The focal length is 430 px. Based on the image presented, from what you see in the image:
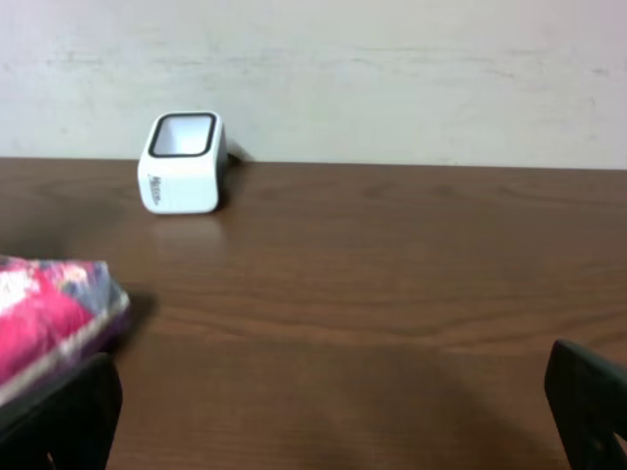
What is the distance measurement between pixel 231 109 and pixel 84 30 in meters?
0.212

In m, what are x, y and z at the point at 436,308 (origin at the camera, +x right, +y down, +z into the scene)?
(0.102, 0.061, 0.348)

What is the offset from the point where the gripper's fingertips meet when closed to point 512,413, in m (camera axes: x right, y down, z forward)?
(0.124, 0.079, 0.169)

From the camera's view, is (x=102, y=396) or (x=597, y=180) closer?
(x=102, y=396)

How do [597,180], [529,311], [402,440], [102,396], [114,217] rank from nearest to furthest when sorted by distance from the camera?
[102,396] → [402,440] → [529,311] → [114,217] → [597,180]

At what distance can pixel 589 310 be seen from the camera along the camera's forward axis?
0.338 m

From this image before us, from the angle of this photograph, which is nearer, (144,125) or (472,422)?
(472,422)

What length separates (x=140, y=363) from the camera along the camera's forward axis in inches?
12.24

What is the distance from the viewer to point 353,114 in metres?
0.569

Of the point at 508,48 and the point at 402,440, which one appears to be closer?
the point at 402,440

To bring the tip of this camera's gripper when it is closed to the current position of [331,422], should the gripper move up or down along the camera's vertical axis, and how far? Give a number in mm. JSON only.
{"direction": "down", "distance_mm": 83}

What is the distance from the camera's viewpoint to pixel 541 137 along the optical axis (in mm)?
554

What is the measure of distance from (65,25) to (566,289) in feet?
2.168

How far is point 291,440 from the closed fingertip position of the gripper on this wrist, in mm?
185

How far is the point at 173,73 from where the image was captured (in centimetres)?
57.2

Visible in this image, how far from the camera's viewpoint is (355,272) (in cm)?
39.4

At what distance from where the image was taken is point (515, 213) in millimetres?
475

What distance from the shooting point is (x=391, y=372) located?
0.967 feet

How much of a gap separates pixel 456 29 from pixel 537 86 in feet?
0.418

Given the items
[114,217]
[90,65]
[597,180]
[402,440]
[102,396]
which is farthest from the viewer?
[90,65]

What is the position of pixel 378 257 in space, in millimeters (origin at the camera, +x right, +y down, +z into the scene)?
(63, 22, 411)

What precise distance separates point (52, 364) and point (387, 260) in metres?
0.279

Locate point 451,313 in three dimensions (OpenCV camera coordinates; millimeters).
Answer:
(112, 64, 342)

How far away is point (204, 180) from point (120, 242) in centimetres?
10.9

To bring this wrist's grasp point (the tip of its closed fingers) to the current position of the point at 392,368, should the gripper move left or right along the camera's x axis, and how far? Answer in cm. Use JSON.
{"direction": "right", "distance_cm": 5.4}

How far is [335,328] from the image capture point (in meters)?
0.334

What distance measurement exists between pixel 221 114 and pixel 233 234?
8.63 inches
